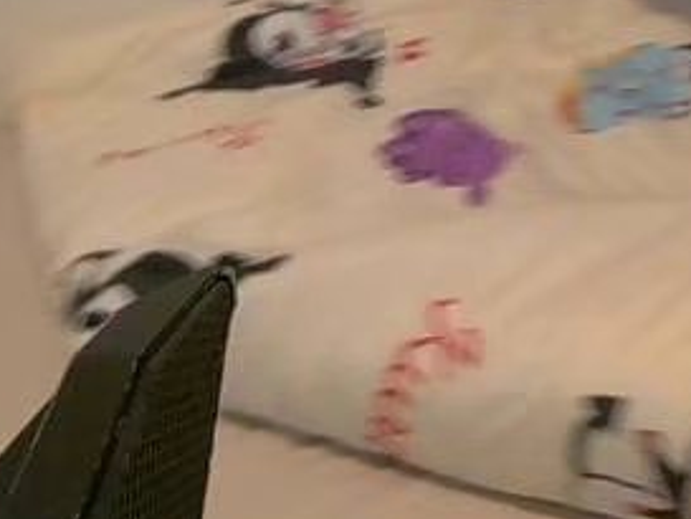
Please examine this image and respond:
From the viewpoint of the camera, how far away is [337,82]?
90.9 cm

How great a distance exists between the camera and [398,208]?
0.740m

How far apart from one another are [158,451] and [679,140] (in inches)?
29.69

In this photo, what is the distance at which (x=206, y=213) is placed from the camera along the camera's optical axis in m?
0.756

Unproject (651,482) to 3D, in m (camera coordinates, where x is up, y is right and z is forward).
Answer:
(-0.107, 0.148, 0.493)

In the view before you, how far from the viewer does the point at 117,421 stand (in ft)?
0.269

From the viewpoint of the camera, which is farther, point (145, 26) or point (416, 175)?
point (145, 26)

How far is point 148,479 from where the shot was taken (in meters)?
0.085

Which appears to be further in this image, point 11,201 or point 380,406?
point 11,201

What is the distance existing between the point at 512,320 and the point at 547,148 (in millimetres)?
282

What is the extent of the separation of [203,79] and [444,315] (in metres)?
0.476

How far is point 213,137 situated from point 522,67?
0.911 feet

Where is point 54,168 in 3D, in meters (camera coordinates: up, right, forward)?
(0.077, -0.241, 0.879)

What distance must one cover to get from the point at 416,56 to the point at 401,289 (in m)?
0.406

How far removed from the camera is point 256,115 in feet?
2.901

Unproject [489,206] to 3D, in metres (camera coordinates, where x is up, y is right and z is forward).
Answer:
(0.039, 0.104, 0.733)

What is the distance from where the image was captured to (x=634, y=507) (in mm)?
506

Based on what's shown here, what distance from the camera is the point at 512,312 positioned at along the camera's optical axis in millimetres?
545

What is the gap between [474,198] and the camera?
0.739 meters

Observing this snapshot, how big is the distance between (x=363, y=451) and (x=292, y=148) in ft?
0.996

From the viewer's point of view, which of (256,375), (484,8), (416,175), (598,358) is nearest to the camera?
(598,358)

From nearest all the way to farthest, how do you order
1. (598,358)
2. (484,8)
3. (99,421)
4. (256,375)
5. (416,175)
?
(99,421) → (598,358) → (256,375) → (416,175) → (484,8)
